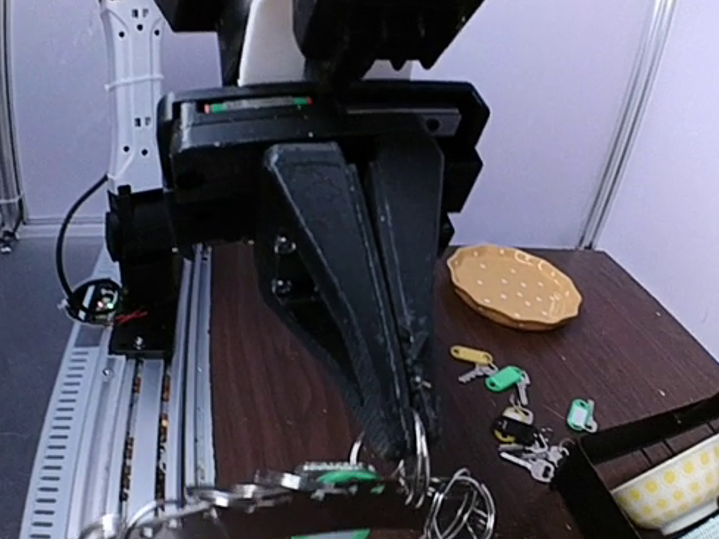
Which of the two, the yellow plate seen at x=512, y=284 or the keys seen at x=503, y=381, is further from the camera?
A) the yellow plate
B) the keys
A) the yellow plate
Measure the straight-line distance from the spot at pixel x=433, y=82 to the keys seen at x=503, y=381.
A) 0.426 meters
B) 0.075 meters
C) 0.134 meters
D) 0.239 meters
A) 0.426 meters
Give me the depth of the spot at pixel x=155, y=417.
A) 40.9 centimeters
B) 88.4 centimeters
A) 40.9 centimeters
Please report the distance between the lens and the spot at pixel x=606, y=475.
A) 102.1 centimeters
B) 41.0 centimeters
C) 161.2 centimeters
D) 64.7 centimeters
B) 41.0 centimeters
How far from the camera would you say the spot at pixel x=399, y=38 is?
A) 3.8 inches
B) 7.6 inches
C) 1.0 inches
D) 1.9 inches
A) 3.8 inches
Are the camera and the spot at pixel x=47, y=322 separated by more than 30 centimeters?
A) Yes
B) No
A) Yes
